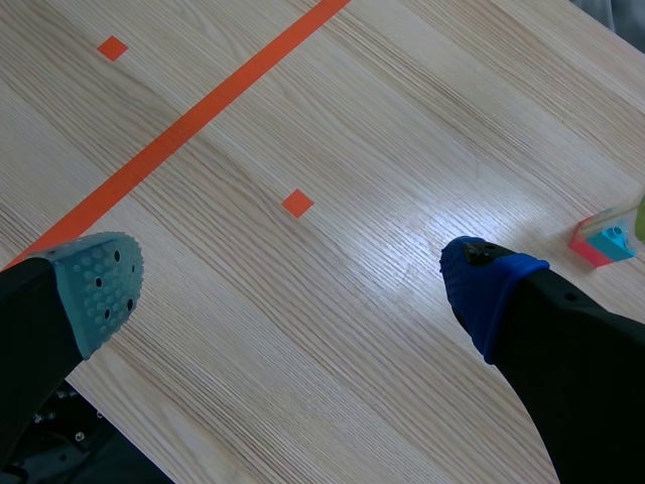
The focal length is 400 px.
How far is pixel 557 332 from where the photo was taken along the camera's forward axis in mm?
75

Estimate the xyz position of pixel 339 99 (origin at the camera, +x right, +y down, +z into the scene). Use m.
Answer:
(0.010, -0.131, 0.368)

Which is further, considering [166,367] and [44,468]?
[44,468]

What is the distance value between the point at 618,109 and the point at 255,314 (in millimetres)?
426

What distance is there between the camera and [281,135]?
0.350m

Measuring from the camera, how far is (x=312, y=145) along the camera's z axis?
1.152 ft

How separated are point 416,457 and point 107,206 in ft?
1.012

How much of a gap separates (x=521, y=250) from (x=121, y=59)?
396mm

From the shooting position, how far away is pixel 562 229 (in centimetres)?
36.5

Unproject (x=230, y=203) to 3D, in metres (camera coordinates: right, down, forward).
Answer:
(-0.081, -0.030, 0.326)

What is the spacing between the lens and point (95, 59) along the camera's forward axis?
1.127ft

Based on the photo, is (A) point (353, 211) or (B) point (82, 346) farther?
(A) point (353, 211)

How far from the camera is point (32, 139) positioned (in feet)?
1.039

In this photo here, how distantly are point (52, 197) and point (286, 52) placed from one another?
23.8cm

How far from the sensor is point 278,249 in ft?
1.056

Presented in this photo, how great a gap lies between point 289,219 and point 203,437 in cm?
17.5

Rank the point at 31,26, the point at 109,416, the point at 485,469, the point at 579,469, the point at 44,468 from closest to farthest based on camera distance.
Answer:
1. the point at 579,469
2. the point at 109,416
3. the point at 485,469
4. the point at 31,26
5. the point at 44,468

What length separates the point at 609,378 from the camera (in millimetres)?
64

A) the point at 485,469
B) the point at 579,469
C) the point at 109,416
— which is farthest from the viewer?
the point at 485,469

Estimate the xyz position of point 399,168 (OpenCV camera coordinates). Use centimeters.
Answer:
(6.4, -6.4, 35.8)

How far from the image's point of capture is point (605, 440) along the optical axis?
6.5 cm

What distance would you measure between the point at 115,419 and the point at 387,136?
31.5cm

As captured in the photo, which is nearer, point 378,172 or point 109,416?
point 109,416
